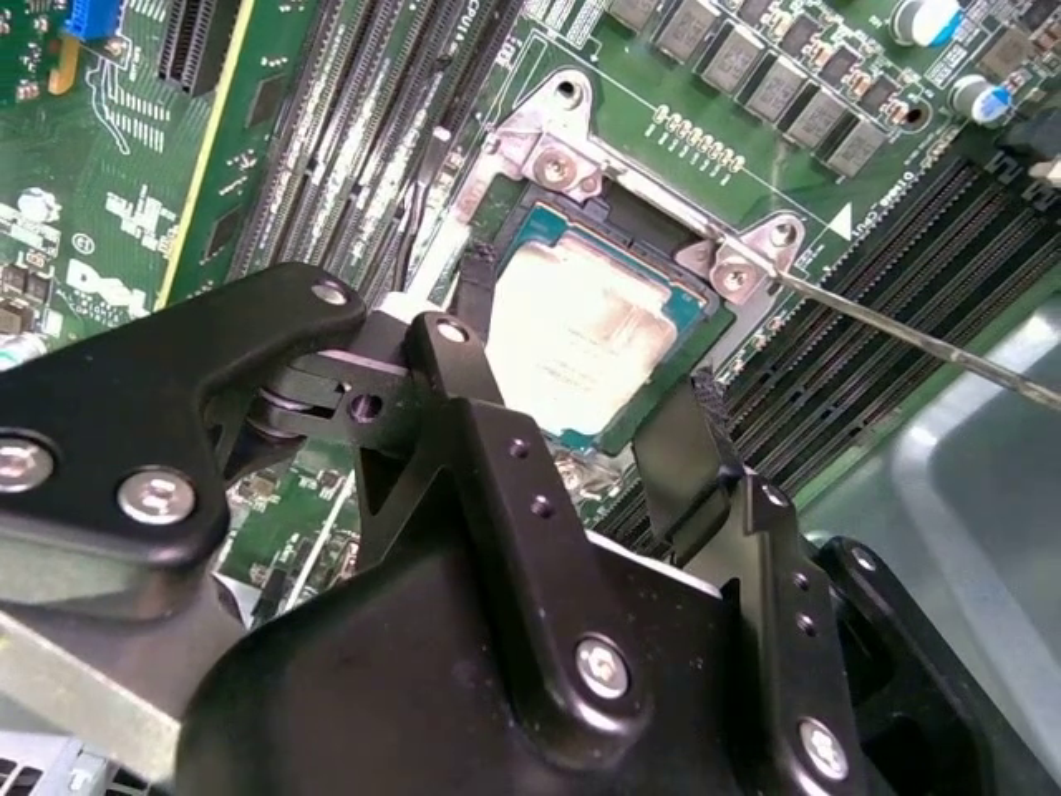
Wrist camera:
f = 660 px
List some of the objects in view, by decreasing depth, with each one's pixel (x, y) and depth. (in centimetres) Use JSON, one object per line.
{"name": "green circuit board", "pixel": [126, 193], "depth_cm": 14.9}
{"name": "green motherboard", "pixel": [155, 155], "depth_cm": 14.3}
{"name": "silver capacitor", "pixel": [975, 98], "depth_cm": 12.1}

